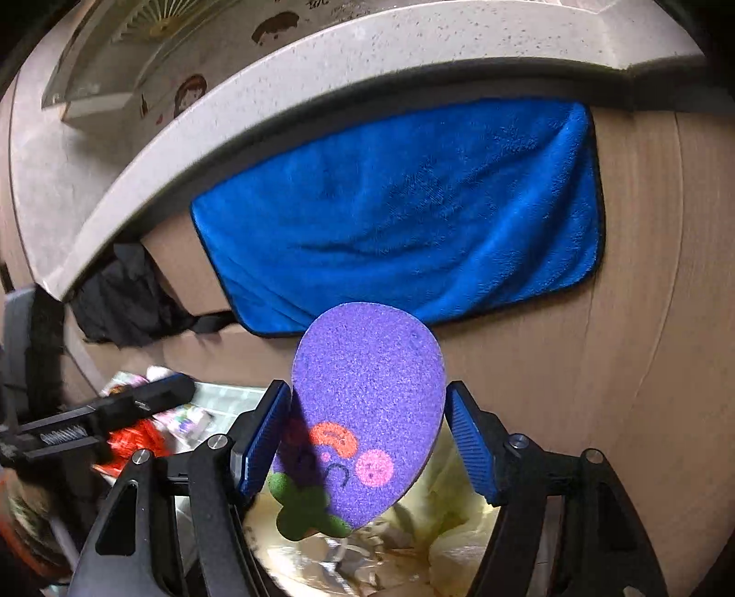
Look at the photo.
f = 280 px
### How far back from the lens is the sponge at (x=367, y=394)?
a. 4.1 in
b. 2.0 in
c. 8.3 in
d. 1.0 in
a

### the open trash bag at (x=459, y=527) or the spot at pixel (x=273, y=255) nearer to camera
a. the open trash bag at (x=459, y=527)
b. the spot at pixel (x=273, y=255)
a

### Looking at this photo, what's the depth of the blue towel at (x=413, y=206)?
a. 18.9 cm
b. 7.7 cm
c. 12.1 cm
a

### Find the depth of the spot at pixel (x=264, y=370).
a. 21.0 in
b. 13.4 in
b

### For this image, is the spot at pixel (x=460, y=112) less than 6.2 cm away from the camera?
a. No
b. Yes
a

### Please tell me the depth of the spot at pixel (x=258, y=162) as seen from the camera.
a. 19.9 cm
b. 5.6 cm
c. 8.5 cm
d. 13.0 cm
a

